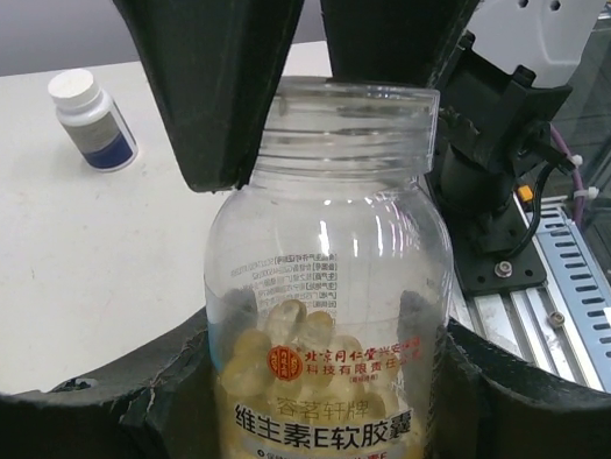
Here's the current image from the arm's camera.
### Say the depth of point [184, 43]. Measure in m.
0.067 meters

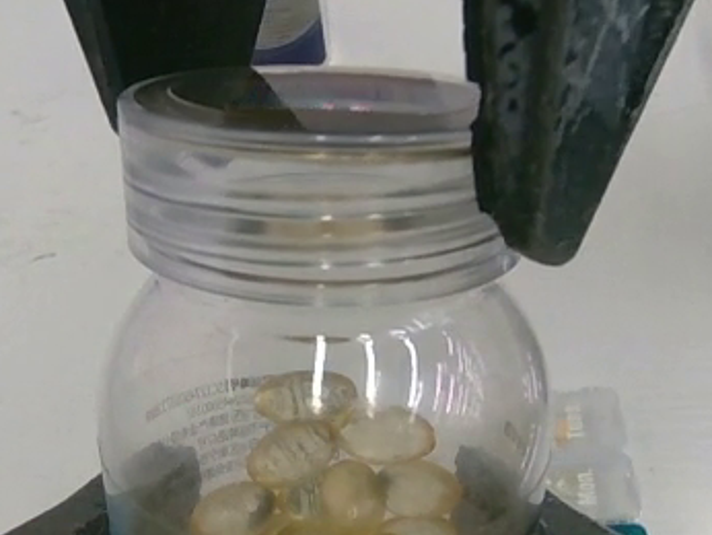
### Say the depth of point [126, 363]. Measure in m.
0.081 meters

